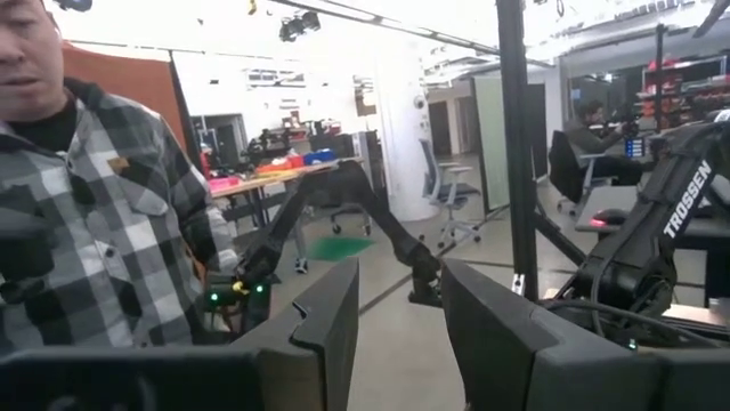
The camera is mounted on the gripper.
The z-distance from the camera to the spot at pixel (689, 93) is 12.2 ft.
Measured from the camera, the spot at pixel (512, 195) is 2.4 ft away.
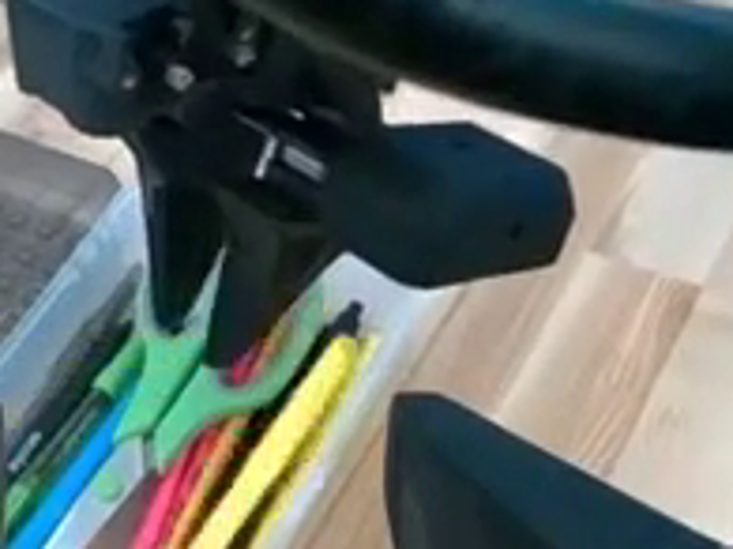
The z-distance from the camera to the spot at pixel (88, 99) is 1.0 ft.
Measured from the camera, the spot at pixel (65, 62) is 1.0 ft away.
